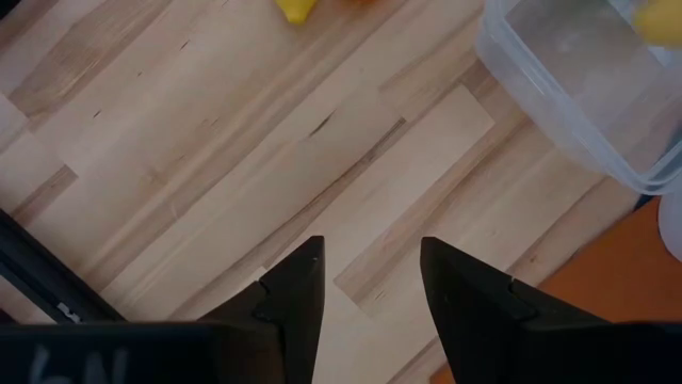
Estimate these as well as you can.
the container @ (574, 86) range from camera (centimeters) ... 26.8
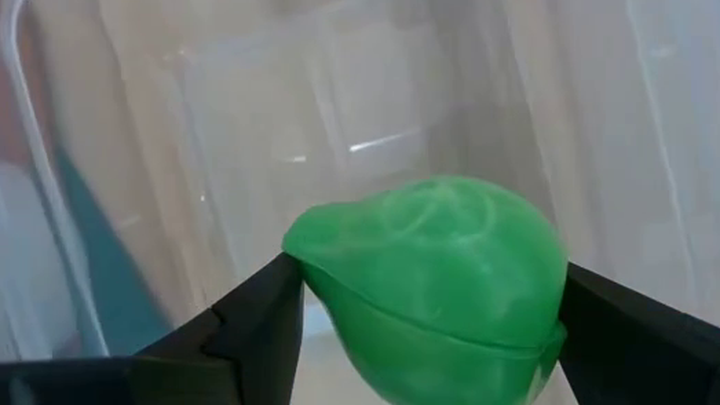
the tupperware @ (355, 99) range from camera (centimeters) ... 15.8
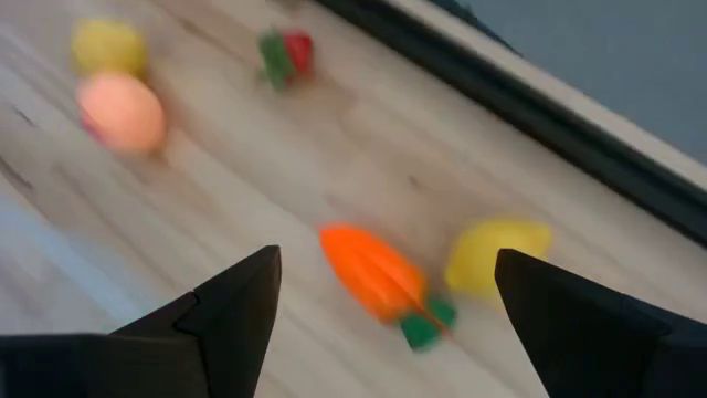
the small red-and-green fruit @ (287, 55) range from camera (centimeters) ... 23.2
